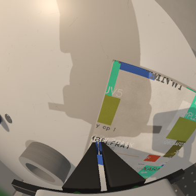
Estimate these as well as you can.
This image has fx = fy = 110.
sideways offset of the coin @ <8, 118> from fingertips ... left: 0.193 meters
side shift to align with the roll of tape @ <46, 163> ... left: 0.087 meters
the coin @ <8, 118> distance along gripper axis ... 0.085 meters
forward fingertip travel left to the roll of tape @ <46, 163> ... 0.035 meters
